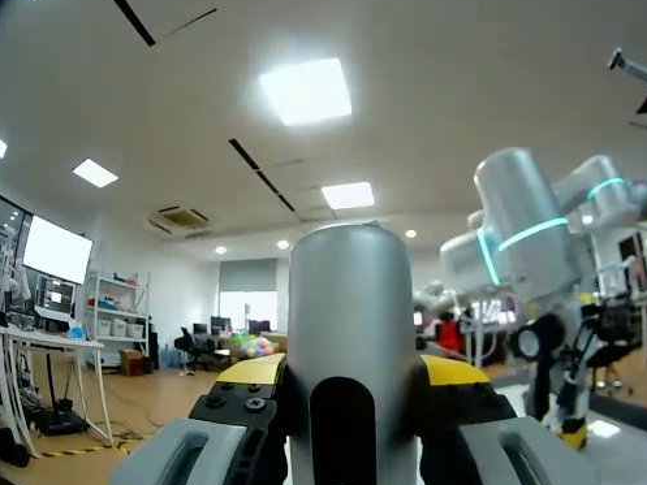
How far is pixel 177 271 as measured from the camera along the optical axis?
541.7 cm

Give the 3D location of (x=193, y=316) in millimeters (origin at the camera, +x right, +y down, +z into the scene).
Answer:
(-3011, 1673, 5663)

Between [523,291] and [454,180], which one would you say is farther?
[454,180]

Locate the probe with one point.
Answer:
(349, 373)

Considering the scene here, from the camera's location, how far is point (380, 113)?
2.180 m

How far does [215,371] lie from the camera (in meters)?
4.826

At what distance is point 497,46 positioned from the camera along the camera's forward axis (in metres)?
1.301

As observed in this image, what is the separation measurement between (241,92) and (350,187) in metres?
1.900

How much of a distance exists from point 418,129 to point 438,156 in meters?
0.547

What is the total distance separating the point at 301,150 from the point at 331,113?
67.0cm

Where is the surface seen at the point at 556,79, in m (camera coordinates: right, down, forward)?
(1.910, -1.404, 1.382)

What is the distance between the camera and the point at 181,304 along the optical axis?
5363mm

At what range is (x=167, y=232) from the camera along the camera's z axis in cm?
459.5

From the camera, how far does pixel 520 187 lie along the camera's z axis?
26.0 cm

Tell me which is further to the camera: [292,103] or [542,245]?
[292,103]

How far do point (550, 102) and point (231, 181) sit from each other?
11.741ft

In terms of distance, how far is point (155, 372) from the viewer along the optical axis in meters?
3.742
